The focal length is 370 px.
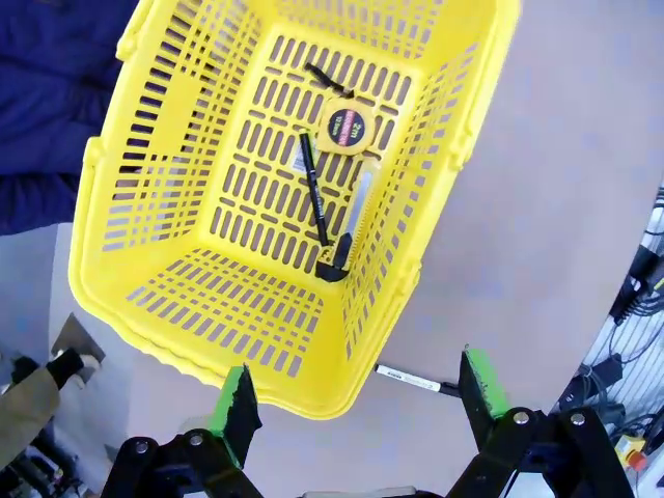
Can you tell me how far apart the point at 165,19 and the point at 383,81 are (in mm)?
242

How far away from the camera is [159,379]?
50.8 cm

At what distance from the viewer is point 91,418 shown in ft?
5.637

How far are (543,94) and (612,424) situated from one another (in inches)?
26.33

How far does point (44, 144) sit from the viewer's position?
1.165 feet

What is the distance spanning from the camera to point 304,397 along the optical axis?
27.9cm

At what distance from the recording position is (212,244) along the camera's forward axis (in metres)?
0.441

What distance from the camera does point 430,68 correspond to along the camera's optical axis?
347mm

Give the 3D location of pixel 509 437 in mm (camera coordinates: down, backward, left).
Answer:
(47, -88, -47)

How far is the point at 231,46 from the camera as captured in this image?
0.328 m

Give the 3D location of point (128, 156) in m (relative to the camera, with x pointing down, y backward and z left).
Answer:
(-0.096, -0.283, 0.181)

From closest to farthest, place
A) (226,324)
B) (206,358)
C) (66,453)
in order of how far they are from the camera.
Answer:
(206,358)
(226,324)
(66,453)

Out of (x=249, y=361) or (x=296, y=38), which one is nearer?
(x=249, y=361)

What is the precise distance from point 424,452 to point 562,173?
1.400ft

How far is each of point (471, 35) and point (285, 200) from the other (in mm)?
267

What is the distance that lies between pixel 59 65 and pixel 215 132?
0.227 metres

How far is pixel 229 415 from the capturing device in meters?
0.111

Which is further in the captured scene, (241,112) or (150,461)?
(241,112)

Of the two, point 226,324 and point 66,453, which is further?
point 66,453

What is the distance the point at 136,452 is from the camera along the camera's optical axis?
0.281ft

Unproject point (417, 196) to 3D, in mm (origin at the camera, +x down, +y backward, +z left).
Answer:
(-49, -257, -57)

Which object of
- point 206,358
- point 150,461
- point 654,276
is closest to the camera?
point 150,461

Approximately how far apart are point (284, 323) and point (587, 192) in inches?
15.40
